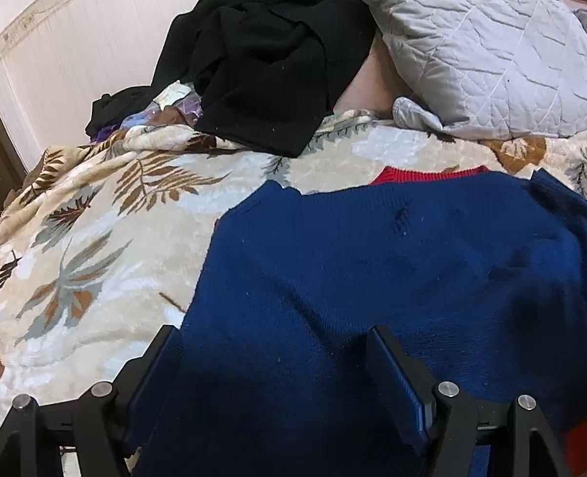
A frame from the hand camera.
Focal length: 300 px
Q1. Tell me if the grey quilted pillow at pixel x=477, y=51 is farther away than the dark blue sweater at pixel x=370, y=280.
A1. yes

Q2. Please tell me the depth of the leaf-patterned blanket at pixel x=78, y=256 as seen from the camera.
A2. 27 cm

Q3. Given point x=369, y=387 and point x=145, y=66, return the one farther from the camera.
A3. point x=145, y=66

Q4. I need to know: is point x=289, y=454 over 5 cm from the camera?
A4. yes

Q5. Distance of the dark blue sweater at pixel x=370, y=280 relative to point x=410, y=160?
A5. 21 cm

